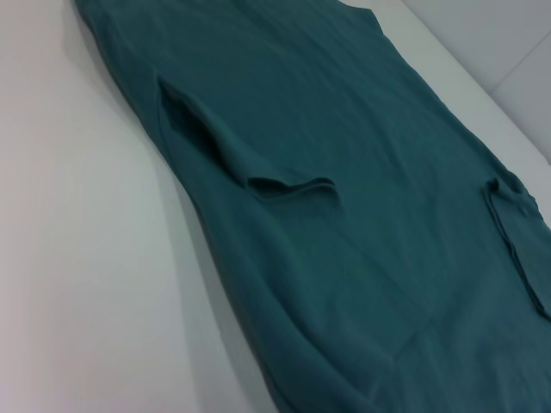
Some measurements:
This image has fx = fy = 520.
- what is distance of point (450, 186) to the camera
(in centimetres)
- 51.4 cm.
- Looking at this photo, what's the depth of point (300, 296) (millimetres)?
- 257 mm.
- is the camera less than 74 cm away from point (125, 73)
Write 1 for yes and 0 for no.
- 1
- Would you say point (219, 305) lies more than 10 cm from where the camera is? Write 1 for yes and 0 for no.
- 1
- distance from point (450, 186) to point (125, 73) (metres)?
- 0.340 m.
